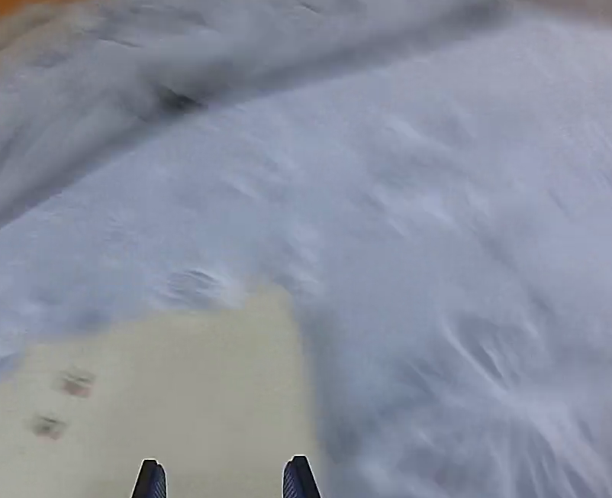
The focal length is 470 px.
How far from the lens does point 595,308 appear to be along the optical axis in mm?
222

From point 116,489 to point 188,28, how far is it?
0.878 meters

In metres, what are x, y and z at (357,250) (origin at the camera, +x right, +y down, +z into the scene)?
(0.035, 0.000, 0.321)

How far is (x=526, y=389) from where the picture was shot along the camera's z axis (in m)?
0.196

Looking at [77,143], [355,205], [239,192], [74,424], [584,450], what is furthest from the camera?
[77,143]

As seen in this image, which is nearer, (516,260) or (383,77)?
(516,260)

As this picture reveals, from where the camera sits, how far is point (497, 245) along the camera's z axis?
0.286 meters

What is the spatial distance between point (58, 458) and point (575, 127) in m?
0.505

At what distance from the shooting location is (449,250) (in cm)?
29.4

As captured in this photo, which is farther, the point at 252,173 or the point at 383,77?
the point at 383,77

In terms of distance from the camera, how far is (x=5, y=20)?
134.7cm

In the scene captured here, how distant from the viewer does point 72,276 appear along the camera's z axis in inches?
16.92

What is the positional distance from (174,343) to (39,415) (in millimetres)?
110

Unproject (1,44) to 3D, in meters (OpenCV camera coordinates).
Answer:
(-0.979, -0.782, 1.299)

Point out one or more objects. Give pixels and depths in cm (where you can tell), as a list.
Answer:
- blue sheet (563, 266): 25.5 cm
- sweater (183, 379)

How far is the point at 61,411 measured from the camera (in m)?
0.264

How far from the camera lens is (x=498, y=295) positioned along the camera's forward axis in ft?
0.820

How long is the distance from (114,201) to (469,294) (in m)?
0.463
